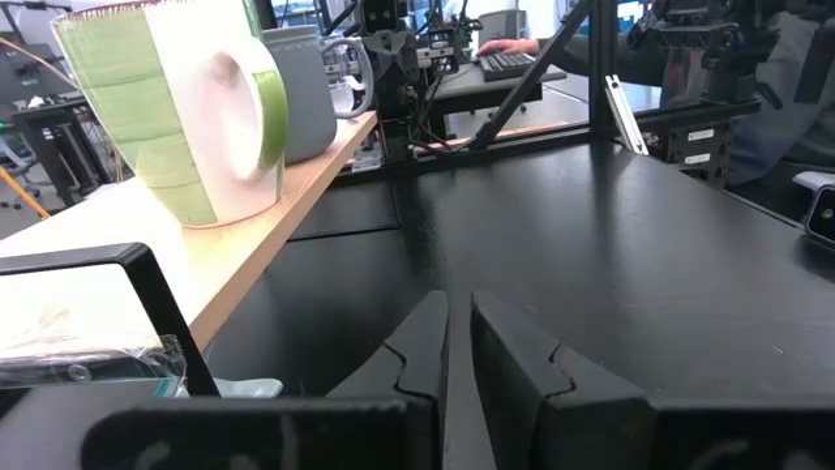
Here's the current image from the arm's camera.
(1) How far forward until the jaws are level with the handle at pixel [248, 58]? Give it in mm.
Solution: Around 86 millimetres to go.
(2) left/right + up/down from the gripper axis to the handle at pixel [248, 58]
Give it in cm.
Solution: Move the gripper 8.0 centimetres left and 6.6 centimetres up.
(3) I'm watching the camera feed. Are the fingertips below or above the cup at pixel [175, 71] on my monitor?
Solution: The fingertips appear below the cup at pixel [175, 71] in the photo.
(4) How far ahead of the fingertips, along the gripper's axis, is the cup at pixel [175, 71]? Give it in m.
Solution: The cup at pixel [175, 71]: 0.085 metres.
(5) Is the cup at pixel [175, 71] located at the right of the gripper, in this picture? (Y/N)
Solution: N
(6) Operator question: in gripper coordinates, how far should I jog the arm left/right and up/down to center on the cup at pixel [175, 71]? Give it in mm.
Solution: The sideways and vertical offset from the gripper's axis to the cup at pixel [175, 71] is 110 millimetres left and 62 millimetres up.
